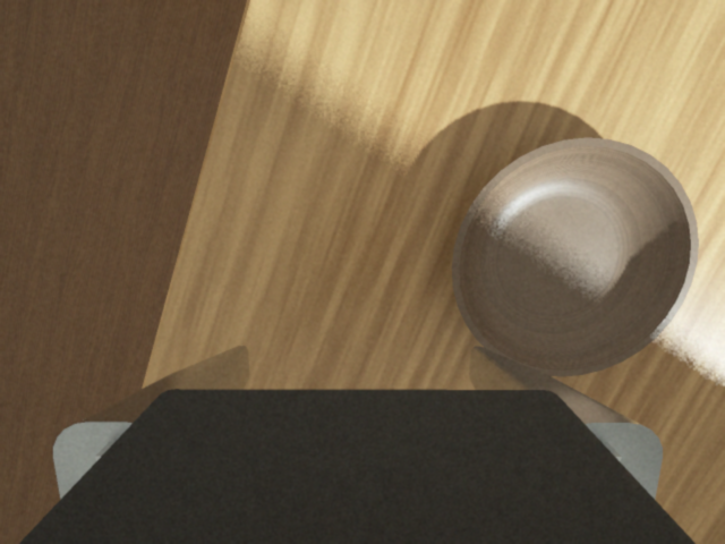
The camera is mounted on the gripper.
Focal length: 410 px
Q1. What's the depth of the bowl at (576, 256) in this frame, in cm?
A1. 17.9 cm

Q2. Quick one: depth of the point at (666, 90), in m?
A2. 0.167 m

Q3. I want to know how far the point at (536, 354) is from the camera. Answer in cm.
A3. 18.0 cm

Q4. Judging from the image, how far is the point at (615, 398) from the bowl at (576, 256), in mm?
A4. 76 mm

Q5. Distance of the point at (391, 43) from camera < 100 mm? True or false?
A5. false

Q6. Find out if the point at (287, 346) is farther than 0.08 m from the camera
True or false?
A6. true

